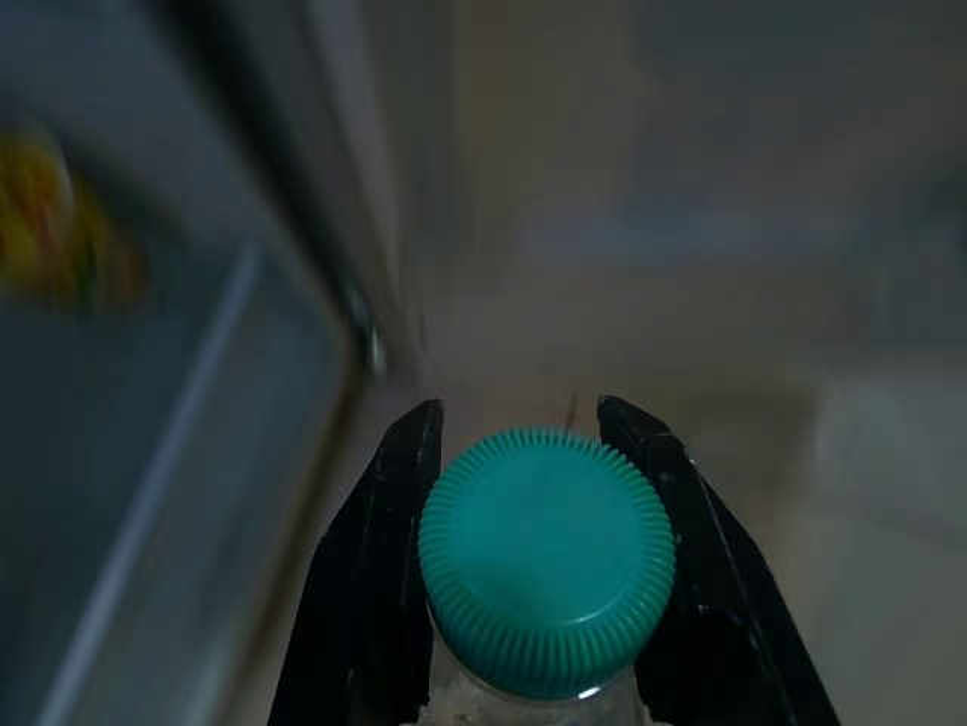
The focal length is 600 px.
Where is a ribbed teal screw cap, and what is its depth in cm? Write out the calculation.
Position in the image: (549, 548)
Opposite edges: (420, 564), (673, 564)
Size in the image = 673 - 420 = 253 px
Real size ≈ 2.9 cm
Depth = focal length × real size / size in the image = 600 × 2.9 / 253 = 6.9 cm
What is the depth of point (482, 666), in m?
0.065
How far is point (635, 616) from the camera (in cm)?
6.5
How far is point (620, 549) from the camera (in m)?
0.067
